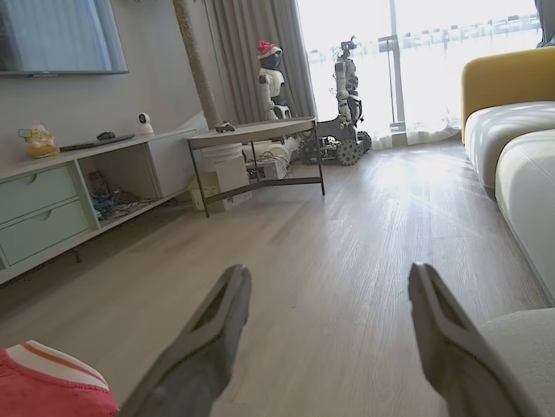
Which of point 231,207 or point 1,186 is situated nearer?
point 1,186

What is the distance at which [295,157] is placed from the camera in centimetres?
351.6

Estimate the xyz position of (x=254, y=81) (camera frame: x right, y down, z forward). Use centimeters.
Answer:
(-19.2, -113.2, 360.8)

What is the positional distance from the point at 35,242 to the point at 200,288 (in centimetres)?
67.8

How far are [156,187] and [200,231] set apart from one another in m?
0.35

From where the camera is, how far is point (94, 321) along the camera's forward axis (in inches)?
54.66

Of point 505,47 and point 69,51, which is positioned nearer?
point 69,51

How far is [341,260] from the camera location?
1440 millimetres

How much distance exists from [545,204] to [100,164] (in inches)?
84.37

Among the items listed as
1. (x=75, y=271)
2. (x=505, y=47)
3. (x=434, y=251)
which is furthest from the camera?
(x=505, y=47)

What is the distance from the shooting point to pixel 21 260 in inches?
61.96

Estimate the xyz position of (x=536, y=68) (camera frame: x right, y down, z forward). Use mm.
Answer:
(1549, -846, 2223)

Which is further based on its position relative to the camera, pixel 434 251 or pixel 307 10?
pixel 307 10

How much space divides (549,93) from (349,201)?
1397 millimetres

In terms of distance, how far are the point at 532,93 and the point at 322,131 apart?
59.44 inches

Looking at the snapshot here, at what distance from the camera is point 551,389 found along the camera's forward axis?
0.30 metres

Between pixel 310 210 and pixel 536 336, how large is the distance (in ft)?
5.78

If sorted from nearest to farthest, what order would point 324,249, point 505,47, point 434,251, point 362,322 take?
1. point 362,322
2. point 434,251
3. point 324,249
4. point 505,47

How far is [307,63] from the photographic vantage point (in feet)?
11.57

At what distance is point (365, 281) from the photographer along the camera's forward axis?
1.25 meters

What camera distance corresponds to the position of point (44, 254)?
165.0 cm

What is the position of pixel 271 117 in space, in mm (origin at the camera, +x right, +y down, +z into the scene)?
(-39, -738, 3275)

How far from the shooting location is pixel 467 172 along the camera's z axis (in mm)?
2243
